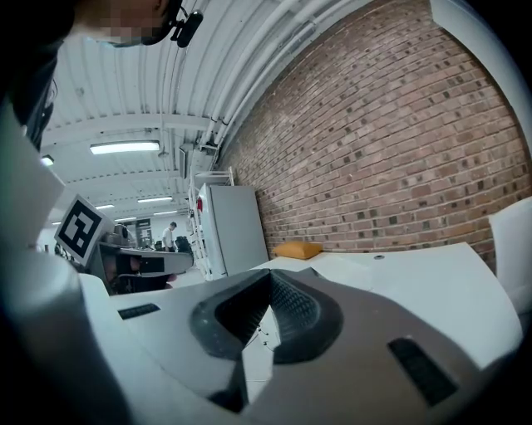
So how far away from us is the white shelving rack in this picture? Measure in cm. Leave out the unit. 185.5
